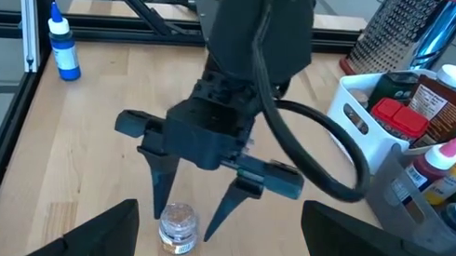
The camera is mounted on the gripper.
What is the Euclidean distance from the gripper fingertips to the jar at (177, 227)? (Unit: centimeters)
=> 19.3
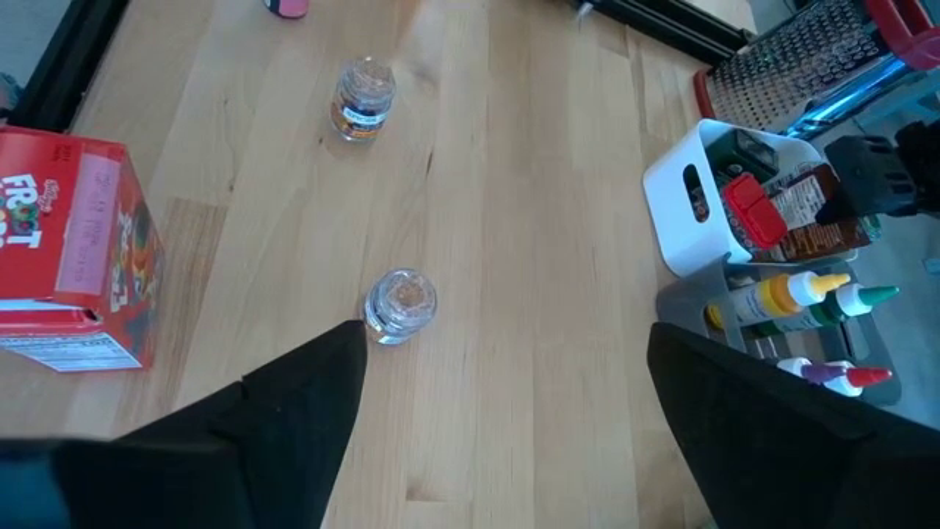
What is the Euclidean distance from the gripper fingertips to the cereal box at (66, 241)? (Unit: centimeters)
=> 16.4
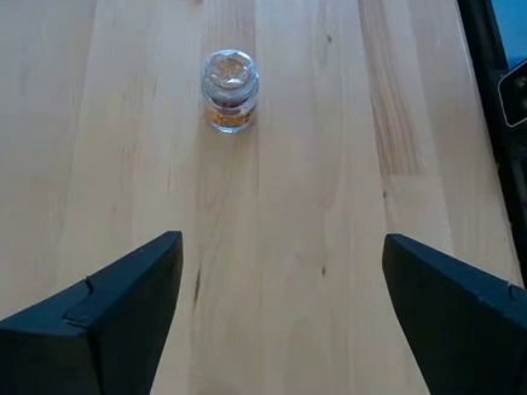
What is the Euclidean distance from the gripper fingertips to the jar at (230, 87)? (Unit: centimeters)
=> 17.3
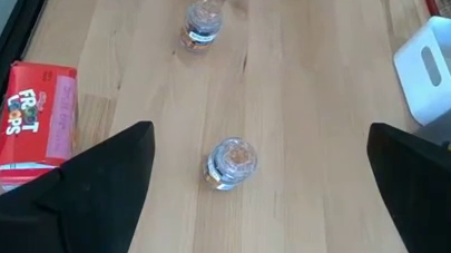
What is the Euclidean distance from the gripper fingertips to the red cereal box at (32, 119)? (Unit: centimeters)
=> 16.7
